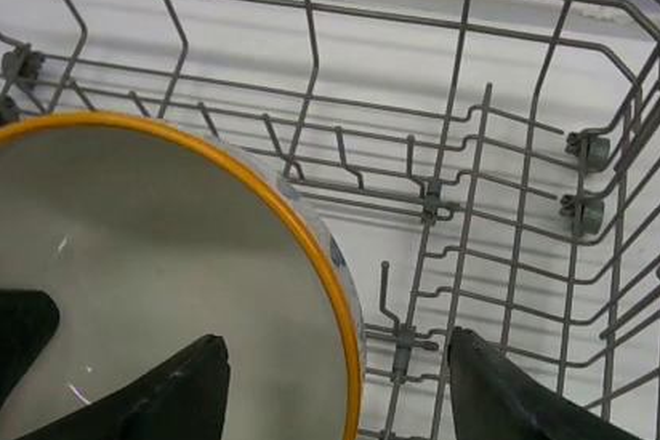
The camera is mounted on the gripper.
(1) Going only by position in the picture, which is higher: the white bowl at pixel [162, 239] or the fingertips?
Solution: the white bowl at pixel [162, 239]
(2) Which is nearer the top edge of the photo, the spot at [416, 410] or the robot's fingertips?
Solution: the robot's fingertips
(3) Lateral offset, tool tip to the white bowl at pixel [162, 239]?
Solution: 4.8 cm to the left
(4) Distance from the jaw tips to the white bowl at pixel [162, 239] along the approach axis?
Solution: 3.3 cm
